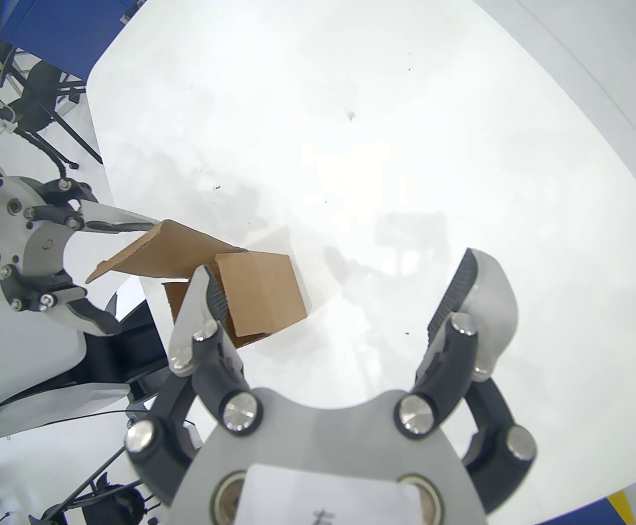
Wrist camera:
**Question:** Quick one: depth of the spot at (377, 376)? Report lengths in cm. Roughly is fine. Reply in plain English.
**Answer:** In this image, the depth of the spot at (377, 376) is roughly 26 cm.

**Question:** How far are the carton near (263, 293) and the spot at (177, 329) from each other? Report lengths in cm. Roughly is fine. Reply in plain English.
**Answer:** The spot at (177, 329) lies at a distance from the carton near (263, 293) of about 14 cm.

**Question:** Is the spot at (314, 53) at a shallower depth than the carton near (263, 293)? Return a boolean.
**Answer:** false

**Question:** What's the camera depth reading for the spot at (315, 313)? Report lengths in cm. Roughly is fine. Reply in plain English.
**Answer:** The spot at (315, 313) has a depth from the camera of 28 cm.

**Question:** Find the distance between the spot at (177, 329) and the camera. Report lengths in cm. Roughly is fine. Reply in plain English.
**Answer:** The distance between the lens and the spot at (177, 329) is 8 cm.

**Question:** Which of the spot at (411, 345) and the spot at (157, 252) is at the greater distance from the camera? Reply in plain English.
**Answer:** Between the spot at (411, 345) and the spot at (157, 252), the one lying at greater depth is the spot at (411, 345).

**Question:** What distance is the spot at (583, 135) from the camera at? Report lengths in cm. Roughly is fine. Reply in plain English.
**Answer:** The spot at (583, 135) appears at a camera distance of 21 cm.

